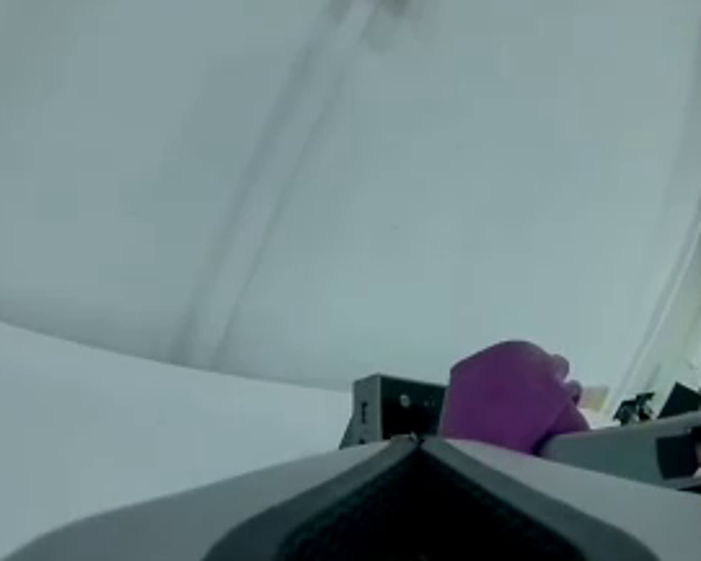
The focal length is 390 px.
* **Distance (point [435, 252], point [655, 200]) (millimeters):** 1044
* **point [60, 200] distance to camera (millimeters):** 301
* **point [699, 29] observed depth (millimeters):** 835
* **point [128, 329] depth value (millimeters):** 374
